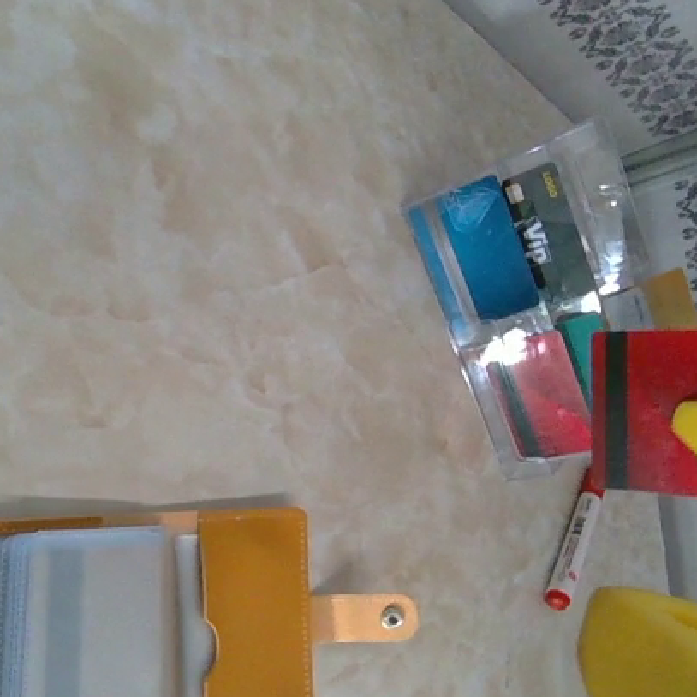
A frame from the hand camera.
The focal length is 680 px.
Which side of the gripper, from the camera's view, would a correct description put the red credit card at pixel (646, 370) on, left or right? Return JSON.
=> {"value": "right"}
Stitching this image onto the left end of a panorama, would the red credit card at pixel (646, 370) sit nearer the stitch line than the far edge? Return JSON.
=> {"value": "yes"}
